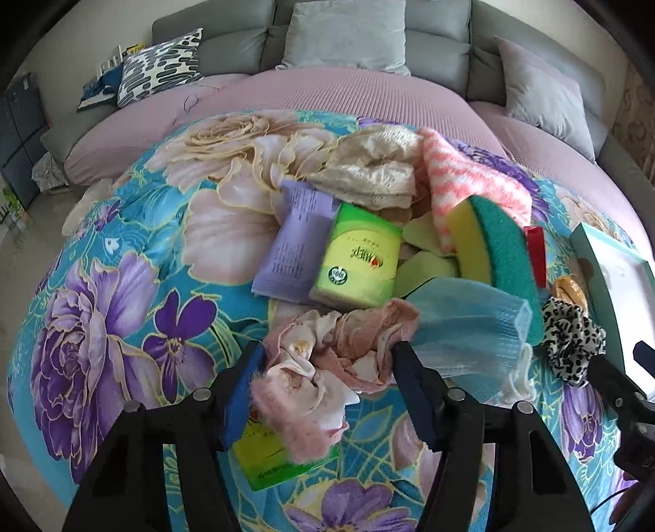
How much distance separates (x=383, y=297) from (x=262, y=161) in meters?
0.191

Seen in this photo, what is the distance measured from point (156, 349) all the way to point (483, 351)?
192 millimetres

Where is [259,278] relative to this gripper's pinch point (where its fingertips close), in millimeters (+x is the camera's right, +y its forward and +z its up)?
(-42, 25, 37)

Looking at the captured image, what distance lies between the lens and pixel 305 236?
0.540ft

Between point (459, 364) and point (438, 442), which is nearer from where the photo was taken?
point (438, 442)

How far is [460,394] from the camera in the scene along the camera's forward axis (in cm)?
7.0

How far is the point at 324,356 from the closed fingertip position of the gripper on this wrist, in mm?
18

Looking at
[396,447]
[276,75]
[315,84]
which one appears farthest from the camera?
[276,75]

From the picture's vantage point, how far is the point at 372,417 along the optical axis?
125 mm

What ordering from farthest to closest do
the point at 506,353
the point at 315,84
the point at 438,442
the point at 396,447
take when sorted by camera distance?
the point at 315,84 → the point at 396,447 → the point at 506,353 → the point at 438,442

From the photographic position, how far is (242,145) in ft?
0.846

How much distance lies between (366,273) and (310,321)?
0.045 meters

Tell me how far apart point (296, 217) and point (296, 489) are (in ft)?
0.552

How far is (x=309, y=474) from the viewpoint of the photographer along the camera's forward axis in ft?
0.348

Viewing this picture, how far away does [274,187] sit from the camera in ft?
0.697

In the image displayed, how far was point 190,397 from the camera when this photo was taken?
0.231 feet

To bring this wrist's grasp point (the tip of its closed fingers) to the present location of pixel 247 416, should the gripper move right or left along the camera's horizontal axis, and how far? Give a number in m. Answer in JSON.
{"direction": "left", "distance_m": 0.030}

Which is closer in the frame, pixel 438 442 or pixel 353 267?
pixel 438 442

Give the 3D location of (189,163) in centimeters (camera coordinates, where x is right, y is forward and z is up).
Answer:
(-15.9, 23.8, 13.8)

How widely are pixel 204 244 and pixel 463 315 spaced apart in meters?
0.185

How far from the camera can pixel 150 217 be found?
0.645 ft

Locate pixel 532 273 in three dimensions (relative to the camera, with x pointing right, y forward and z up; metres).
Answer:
(0.146, 0.134, 0.006)

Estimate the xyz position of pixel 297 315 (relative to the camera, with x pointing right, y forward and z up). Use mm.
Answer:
(-19, 157, -21)

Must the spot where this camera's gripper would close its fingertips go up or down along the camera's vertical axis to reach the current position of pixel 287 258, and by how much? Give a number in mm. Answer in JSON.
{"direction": "up", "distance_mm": 50}

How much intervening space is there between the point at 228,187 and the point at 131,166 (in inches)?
8.75

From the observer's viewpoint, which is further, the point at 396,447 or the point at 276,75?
the point at 276,75

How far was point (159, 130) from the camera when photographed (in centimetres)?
45.3
